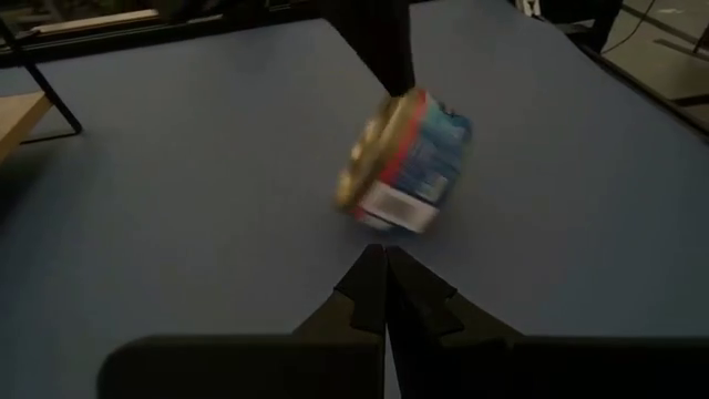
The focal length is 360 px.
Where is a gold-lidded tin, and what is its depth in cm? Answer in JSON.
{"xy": [400, 173], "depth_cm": 17.4}
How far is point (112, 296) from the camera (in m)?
0.22
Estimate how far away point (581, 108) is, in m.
0.30
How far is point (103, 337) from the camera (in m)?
0.20
